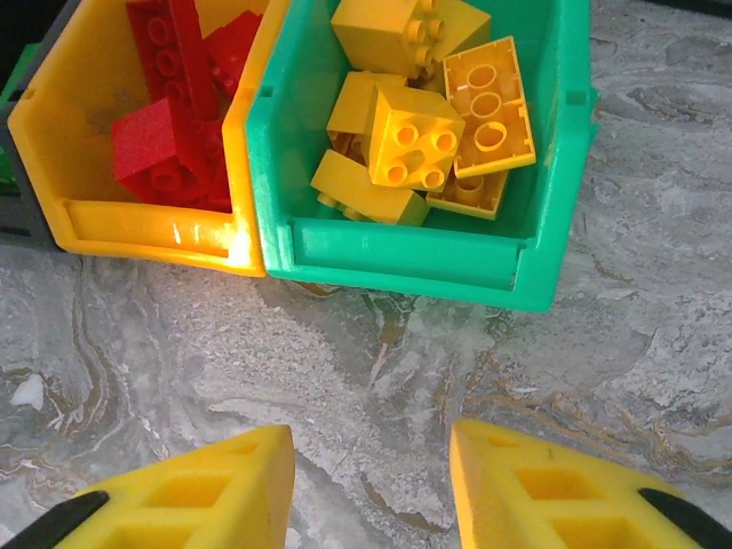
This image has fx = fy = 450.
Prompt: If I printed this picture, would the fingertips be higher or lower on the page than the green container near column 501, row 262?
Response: The fingertips are lower in the picture.

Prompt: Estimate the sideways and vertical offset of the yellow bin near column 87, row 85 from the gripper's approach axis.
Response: The alignment correction needed for the yellow bin near column 87, row 85 in gripper coordinates is 14.5 cm left and 6.3 cm up.

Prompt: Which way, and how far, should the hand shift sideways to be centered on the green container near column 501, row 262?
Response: The lateral shift required before the jaws line up with the green container near column 501, row 262 is 4.9 cm right.

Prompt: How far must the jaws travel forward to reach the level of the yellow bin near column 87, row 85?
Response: Measured along the approach axis, the fingertips are short of the yellow bin by 17.9 cm.

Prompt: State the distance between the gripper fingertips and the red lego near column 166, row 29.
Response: From the end effector fingertips to the red lego near column 166, row 29 it is 25.2 cm.

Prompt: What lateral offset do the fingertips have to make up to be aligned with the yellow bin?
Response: In the left-right direction, the yellow bin is displaced from the claw by 14.5 cm left.

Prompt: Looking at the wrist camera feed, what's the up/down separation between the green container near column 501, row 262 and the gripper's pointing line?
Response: Relative to where the jaws point in the wrist view, the green container near column 501, row 262 is 0.5 cm up.

